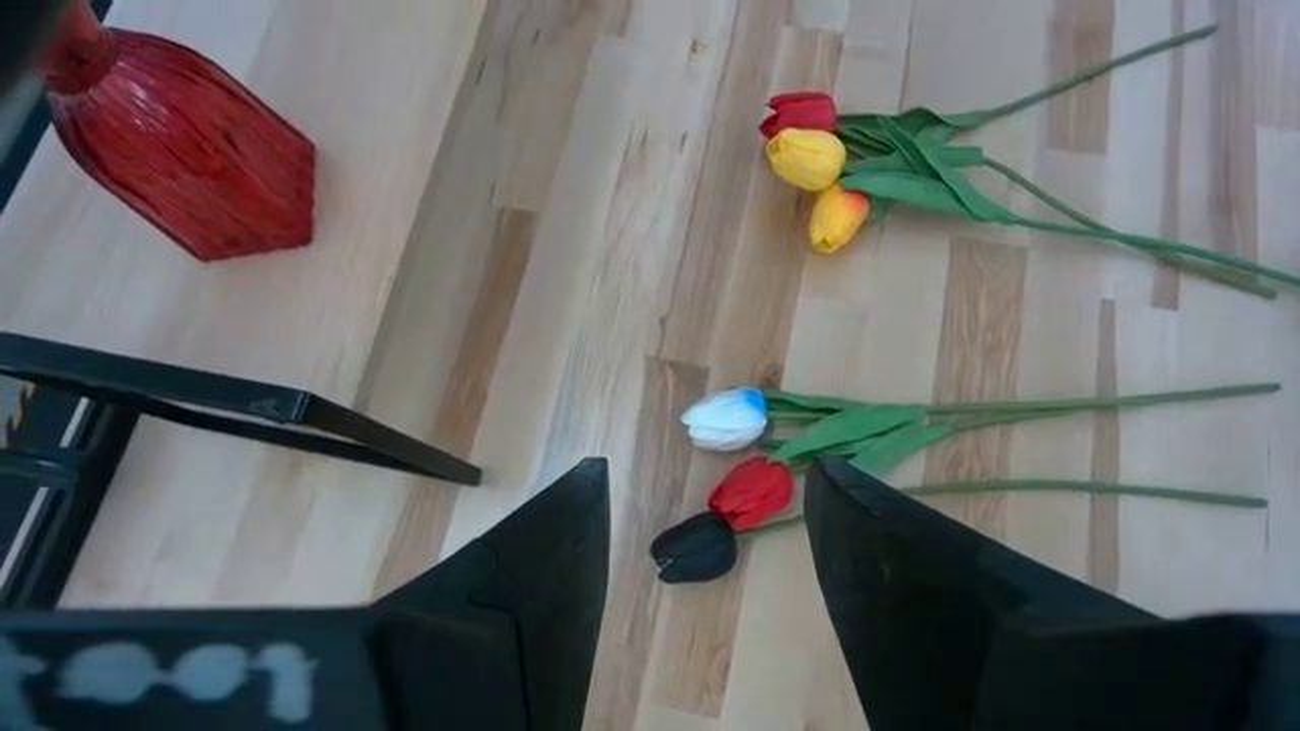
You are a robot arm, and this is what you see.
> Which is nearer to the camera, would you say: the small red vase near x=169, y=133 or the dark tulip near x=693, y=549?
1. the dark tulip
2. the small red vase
2
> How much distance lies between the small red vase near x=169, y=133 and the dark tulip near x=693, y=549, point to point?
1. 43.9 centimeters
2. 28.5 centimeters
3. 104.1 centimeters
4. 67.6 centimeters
2
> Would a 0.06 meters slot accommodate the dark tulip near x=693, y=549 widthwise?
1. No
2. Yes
2
